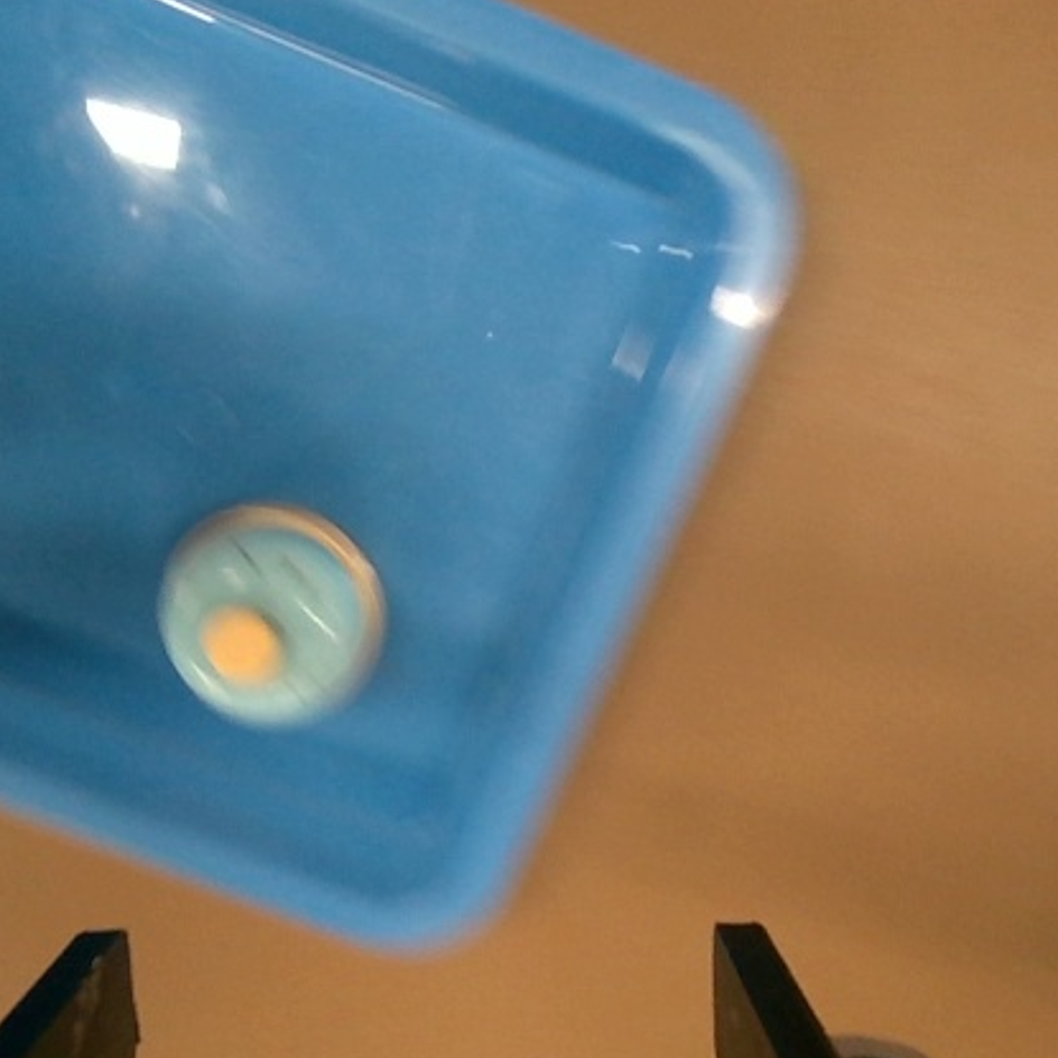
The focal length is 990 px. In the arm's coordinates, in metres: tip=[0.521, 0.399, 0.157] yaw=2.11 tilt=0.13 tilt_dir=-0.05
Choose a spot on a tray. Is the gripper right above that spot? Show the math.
Tray: pixel (166, 248)
Where the gripper would land: (484, 664)
Error right in the image ≈ -0.090 m
Error up in the image ≈ 0.127 m
Image right, in the arm's axes = (cos(yaw), sin(yaw)) = (cos(2.11), sin(2.11)) = (-0.513, 0.858)
Image up, in the arm's axes = (-sin(yaw), cos(yaw)) = (-0.858, -0.513)
Move = error right × image right + error up × image up = -0.090 × (-0.513, 0.858) + 0.127 × (-0.858, -0.513) = (-0.063, -0.142) m
Target = tip + move = (0.521, 0.399) + (-0.063, -0.142) = (0.458, 0.257) m
Distance to move = √((-0.063)² + (-0.142)²) = 0.155 m
Lined up (within 0.02 m)? 0.155 ≥ 0.02, so no
